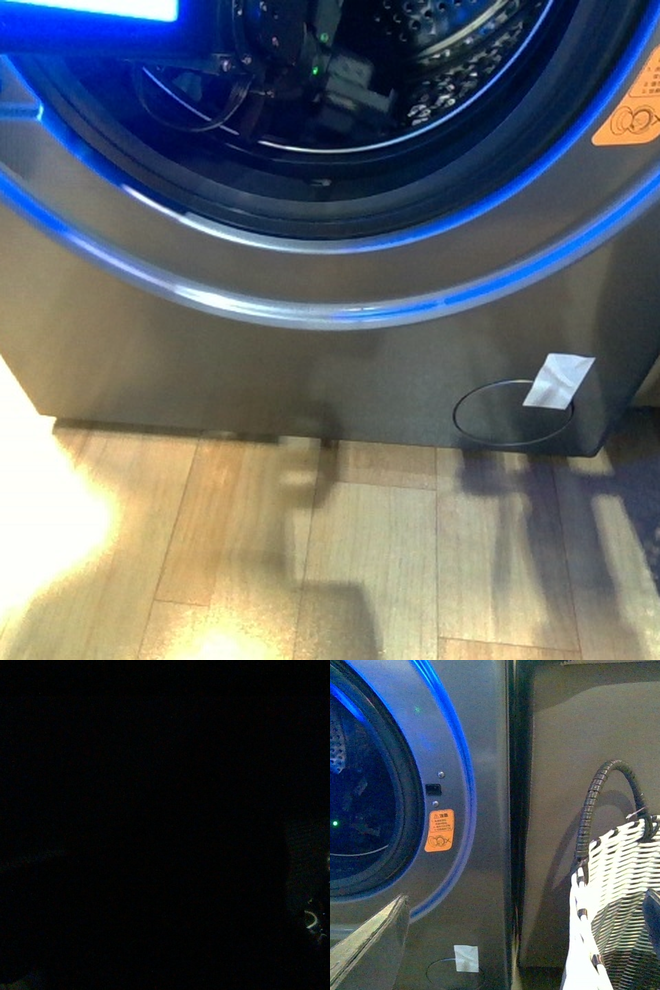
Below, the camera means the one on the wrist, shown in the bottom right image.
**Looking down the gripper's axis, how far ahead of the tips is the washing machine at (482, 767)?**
22.8 cm

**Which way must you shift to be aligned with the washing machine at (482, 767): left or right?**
left

